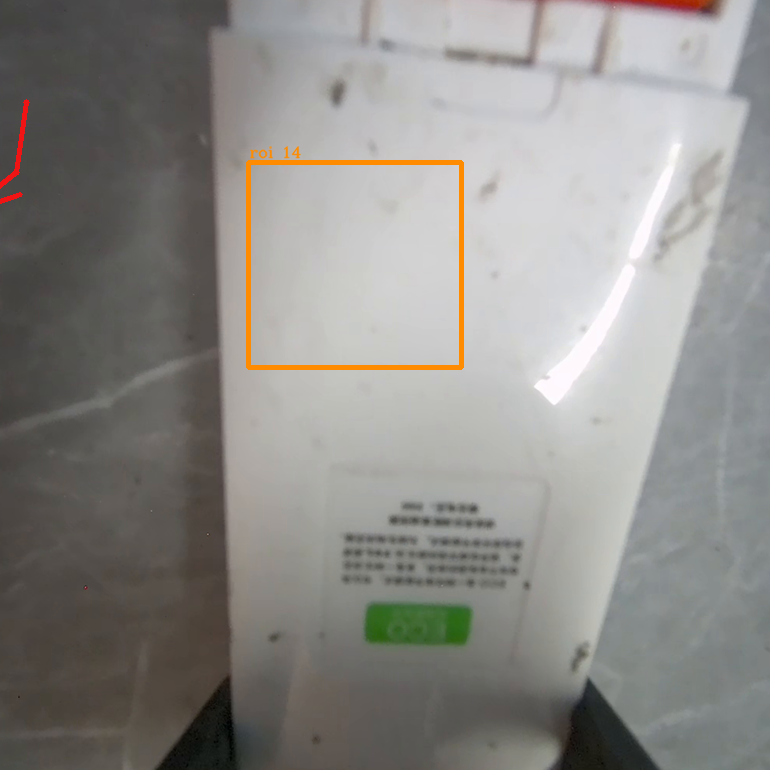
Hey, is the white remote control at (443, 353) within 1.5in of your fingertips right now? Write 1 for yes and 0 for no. 0
